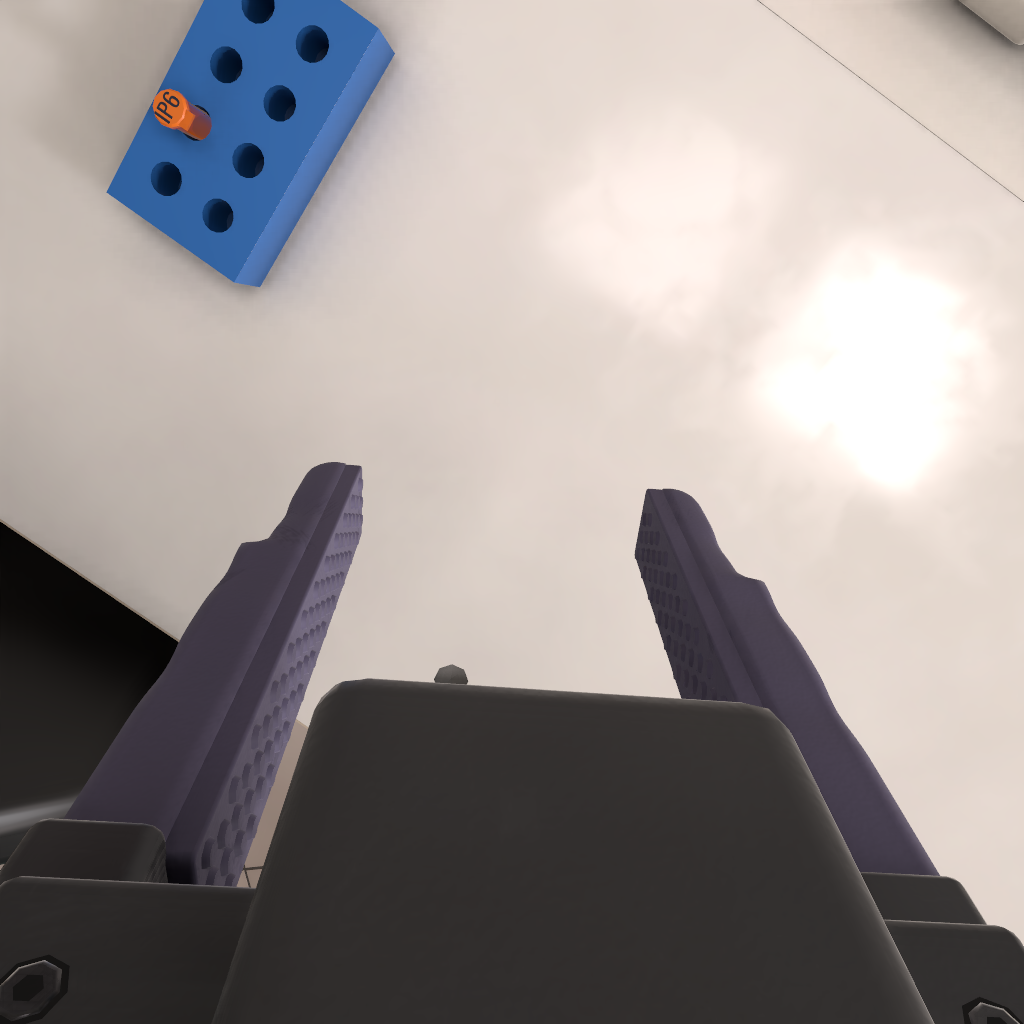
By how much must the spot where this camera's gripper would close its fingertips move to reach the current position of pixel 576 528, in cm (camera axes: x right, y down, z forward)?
(3.1, 0.8, 16.8)

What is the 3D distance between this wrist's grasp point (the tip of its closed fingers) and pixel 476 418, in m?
0.167

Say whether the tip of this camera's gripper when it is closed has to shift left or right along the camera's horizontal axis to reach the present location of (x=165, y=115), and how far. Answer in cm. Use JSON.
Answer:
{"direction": "left", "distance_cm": 12.2}

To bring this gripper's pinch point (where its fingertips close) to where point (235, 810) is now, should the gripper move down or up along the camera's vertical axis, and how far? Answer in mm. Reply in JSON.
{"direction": "down", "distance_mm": 34}

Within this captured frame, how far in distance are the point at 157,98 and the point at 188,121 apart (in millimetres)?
13

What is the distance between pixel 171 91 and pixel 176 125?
0.011 m

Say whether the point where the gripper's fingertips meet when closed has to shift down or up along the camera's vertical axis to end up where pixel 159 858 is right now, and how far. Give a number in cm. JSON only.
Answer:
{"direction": "down", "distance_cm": 3.3}

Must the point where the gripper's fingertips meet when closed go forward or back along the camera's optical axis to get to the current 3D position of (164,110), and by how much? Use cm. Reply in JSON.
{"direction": "forward", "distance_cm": 10.4}

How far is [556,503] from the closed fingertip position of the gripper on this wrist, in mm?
168

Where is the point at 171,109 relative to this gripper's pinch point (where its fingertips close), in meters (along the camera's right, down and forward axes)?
(-0.119, -0.143, 0.104)

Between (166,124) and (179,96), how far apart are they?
1.1 cm

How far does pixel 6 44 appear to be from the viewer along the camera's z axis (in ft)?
1.036

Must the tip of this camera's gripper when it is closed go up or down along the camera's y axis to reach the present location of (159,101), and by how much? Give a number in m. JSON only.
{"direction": "up", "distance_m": 0.146}

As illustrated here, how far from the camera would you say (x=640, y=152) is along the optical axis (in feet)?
0.992

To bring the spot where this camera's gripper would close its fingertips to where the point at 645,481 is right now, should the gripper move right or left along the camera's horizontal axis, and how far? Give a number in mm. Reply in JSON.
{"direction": "right", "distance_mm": 60}

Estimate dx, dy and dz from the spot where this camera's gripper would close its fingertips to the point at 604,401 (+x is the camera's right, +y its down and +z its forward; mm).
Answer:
(41, -47, 156)

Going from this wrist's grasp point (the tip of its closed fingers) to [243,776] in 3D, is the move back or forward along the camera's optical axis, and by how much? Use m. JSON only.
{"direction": "back", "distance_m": 0.081}

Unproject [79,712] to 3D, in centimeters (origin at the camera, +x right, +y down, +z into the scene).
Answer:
(-18.7, 8.7, 33.1)

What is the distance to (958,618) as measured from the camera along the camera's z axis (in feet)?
1.083

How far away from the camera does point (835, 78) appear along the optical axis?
29.1 centimetres
